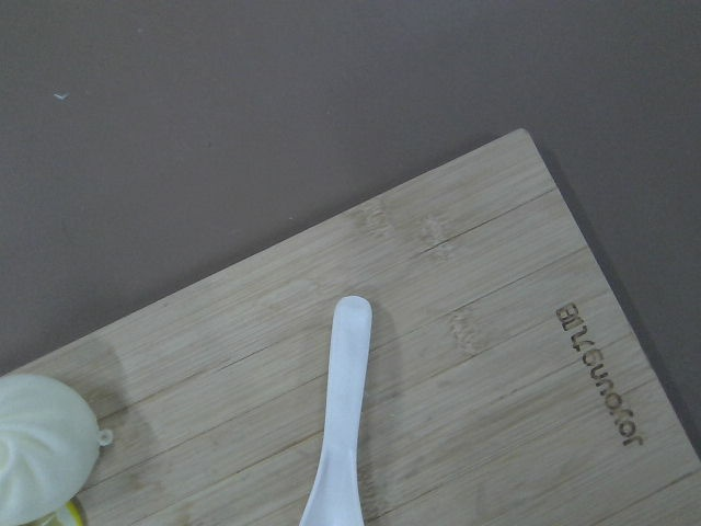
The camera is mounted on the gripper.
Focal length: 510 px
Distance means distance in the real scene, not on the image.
est. distance the spot at [463, 399] to the spot at [139, 423]: 147mm.
camera range to the spot at [323, 193]: 255mm.
sensor-to-spot at [139, 423] distance: 230mm.
